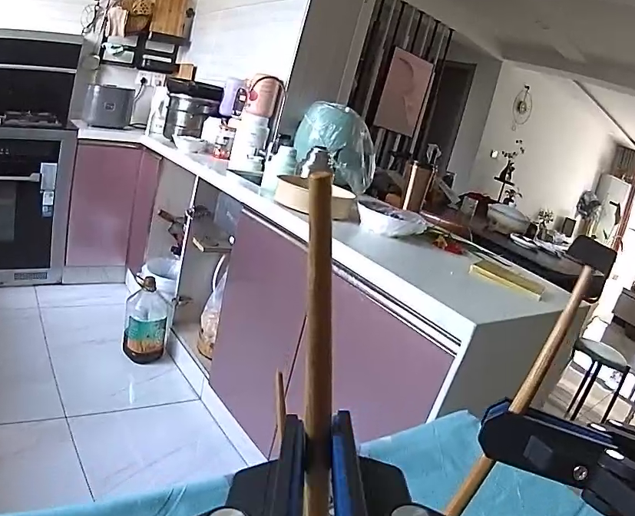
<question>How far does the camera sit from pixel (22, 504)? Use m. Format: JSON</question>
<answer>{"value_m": 0.95}</answer>
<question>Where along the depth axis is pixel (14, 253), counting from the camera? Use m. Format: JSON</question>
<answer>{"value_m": 1.94}</answer>
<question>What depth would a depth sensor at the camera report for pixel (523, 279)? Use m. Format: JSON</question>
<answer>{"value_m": 1.12}</answer>
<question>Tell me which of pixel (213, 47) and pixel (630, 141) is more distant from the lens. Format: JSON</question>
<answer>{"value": "pixel (630, 141)"}</answer>
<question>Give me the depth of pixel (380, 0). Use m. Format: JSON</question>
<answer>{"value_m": 3.28}</answer>
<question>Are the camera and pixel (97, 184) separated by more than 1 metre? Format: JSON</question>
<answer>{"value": true}</answer>
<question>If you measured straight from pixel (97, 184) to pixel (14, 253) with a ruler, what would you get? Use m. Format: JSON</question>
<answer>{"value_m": 0.53}</answer>
